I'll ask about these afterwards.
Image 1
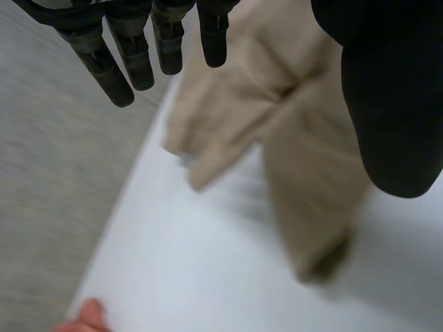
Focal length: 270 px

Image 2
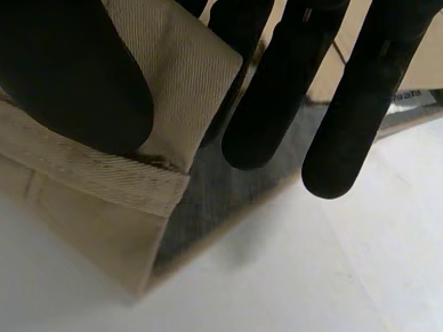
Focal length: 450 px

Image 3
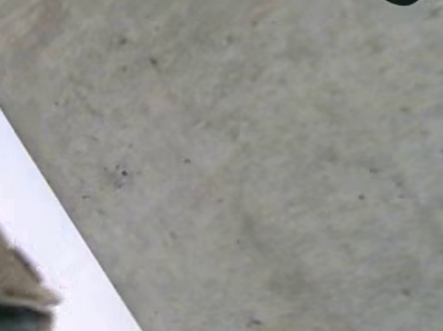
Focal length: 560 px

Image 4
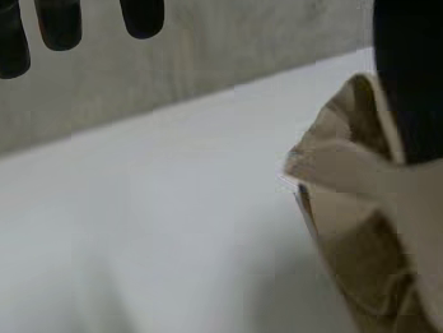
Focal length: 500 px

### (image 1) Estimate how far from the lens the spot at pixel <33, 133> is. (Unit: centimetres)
49.2

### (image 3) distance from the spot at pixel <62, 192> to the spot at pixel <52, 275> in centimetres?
13.1

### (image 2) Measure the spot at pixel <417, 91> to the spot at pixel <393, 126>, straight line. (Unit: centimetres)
5.0

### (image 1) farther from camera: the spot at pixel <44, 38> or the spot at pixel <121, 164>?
spot at pixel <121, 164>

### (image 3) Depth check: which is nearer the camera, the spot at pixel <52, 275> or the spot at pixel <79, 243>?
spot at pixel <52, 275>

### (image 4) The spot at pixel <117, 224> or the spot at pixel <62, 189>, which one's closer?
spot at pixel <117, 224>

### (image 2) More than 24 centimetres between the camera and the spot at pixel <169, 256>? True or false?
false

